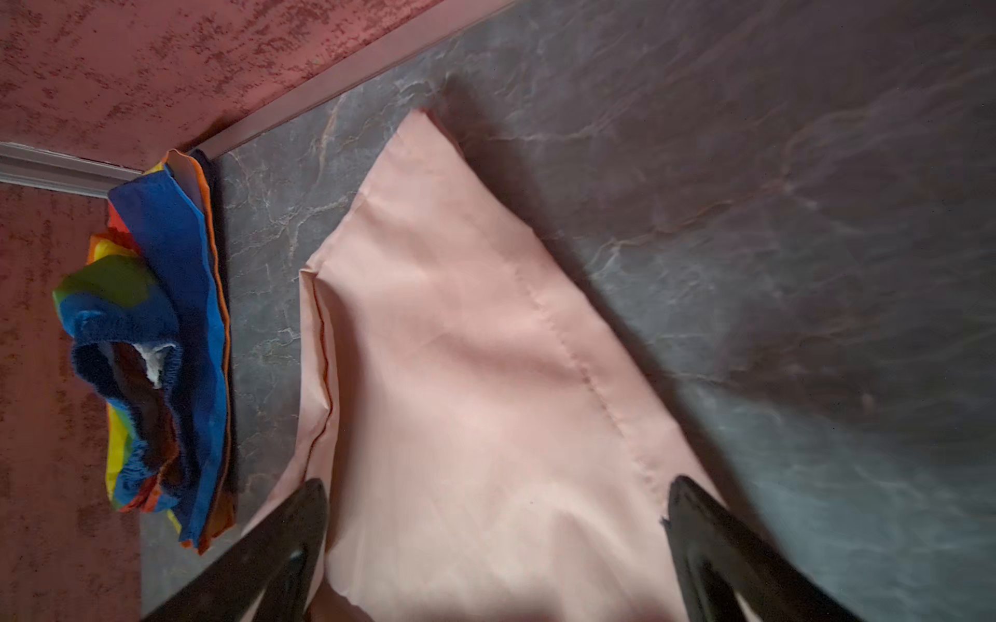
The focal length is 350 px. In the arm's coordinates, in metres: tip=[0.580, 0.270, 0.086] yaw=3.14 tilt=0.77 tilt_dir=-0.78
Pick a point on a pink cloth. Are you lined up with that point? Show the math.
Pink cloth: pixel (493, 443)
Going straight down, the gripper lands at: (560, 445)
Offset right in the picture ≈ -0.028 m
Offset up in the picture ≈ -0.003 m
Picture right, in the arm's axes = (cos(yaw), sin(yaw)) = (cos(3.14), sin(3.14)) = (-1.000, 0.002)
Picture up, in the arm's axes = (-sin(yaw), cos(yaw)) = (-0.002, -1.000)
Move = offset right × picture right + offset up × picture up = -0.028 × (-1.000, 0.002) + (-0.003) × (-0.002, -1.000) = (0.028, 0.003) m
Target = tip + move = (0.580, 0.270) + (0.028, 0.003) = (0.608, 0.273) m
Distance to move = √(0.028² + 0.003²) = 0.028 m
Lined up (within 0.02 m)? 0.028 ≥ 0.02, so no
